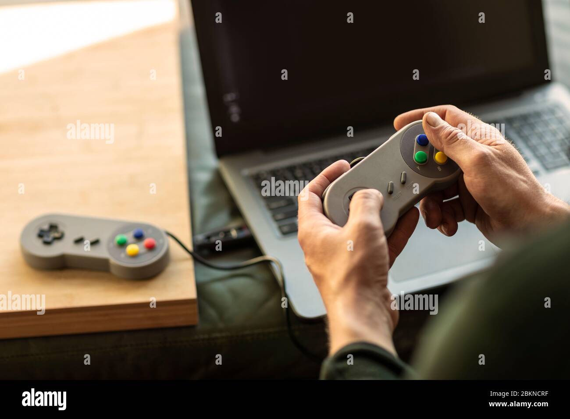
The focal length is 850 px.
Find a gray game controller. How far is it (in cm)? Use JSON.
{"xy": [95, 246], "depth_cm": 79.5}
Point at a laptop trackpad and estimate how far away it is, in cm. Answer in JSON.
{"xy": [441, 256], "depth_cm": 82.8}
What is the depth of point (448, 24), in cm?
91.8
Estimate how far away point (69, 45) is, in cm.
110.4
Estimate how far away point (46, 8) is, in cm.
116.8
